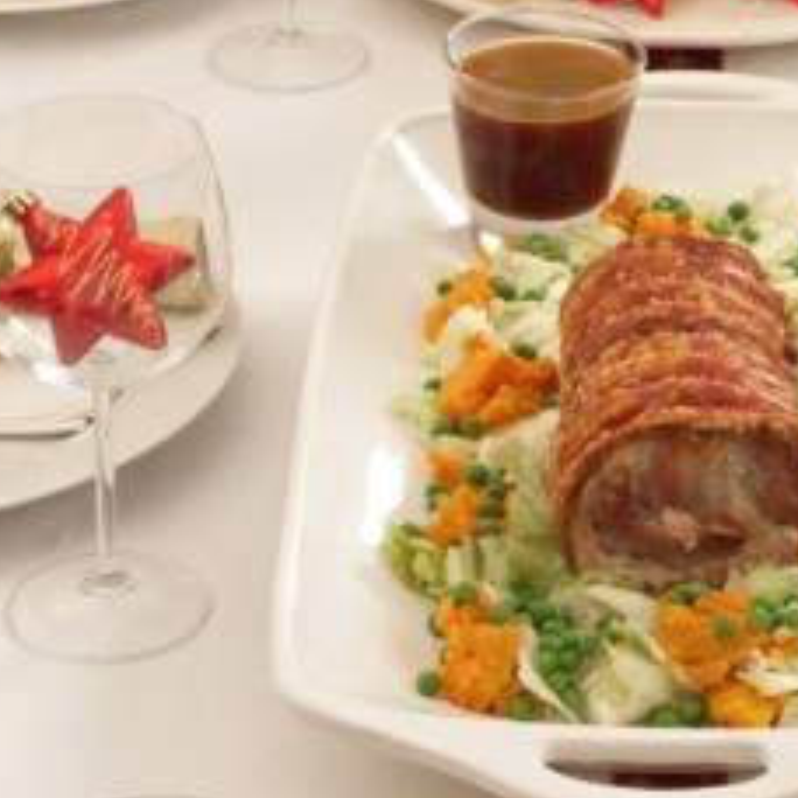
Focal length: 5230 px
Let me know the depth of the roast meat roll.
6.0 feet.
